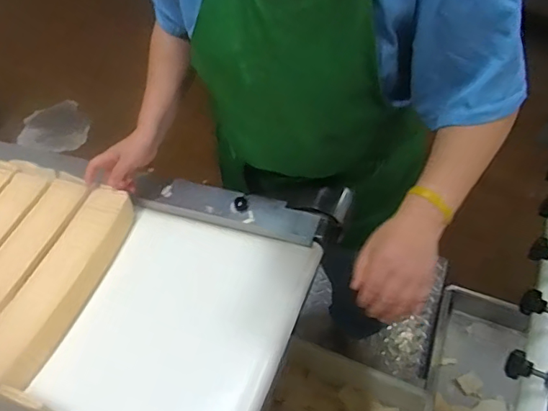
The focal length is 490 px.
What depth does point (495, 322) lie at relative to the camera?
5.609 ft

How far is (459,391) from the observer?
59.89 inches

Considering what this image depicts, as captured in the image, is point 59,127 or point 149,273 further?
point 59,127

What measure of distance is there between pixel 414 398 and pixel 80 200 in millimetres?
1000

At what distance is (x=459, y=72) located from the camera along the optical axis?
26.38 inches

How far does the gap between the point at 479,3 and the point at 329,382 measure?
108.3 cm

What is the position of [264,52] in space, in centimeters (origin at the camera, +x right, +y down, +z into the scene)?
(-1.5, -21.0, 69.1)

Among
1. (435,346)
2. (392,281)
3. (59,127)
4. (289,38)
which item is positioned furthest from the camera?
(59,127)

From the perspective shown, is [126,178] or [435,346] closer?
[126,178]

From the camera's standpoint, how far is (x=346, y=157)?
82.7 cm

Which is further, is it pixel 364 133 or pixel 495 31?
pixel 364 133

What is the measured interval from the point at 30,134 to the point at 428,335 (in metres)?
2.119

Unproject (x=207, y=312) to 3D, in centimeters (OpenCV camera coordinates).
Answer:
(-10.8, 17.2, 76.6)

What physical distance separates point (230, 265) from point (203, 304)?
0.078m

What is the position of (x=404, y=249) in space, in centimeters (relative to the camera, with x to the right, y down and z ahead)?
(15.3, 5.4, 59.8)

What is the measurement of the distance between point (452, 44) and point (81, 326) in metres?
0.661

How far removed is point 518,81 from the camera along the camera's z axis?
65.7 centimetres

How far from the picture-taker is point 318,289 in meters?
1.679

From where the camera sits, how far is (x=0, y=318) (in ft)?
2.261

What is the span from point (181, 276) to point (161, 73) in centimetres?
36.0

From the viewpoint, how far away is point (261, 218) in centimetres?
84.8

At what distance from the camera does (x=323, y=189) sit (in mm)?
894

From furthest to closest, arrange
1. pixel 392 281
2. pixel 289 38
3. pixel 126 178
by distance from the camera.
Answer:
1. pixel 126 178
2. pixel 289 38
3. pixel 392 281
